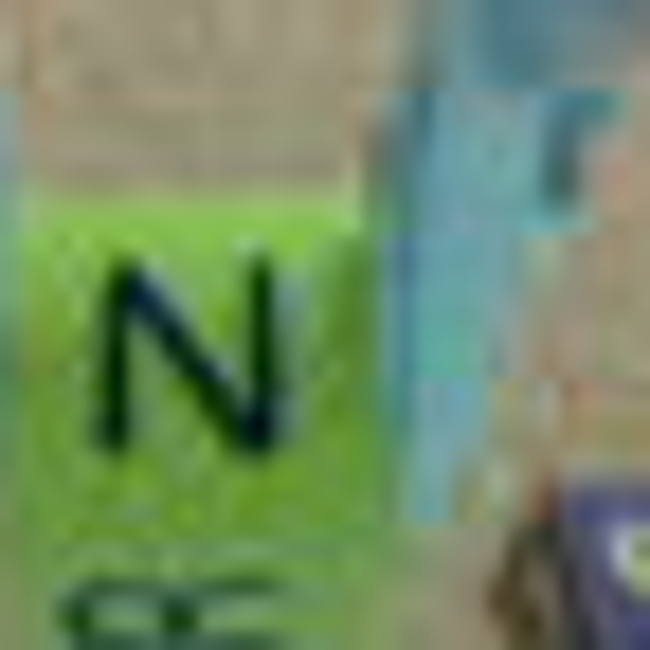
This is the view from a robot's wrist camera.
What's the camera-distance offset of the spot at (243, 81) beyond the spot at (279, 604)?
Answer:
about 243 millimeters
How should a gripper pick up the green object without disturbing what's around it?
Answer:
Close gently on its sides, taking care not to knock the light blue piece right beside it.
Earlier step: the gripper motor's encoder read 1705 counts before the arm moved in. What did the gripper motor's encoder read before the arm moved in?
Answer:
1705 counts
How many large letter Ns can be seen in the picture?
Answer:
Just one
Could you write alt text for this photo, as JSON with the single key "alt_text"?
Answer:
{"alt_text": "Blurry close-up of a green object with a dark letter N, next to a light blue piece and a partly visible purple object on a speckled tan surface"}
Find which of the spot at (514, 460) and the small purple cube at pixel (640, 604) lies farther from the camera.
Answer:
the spot at (514, 460)
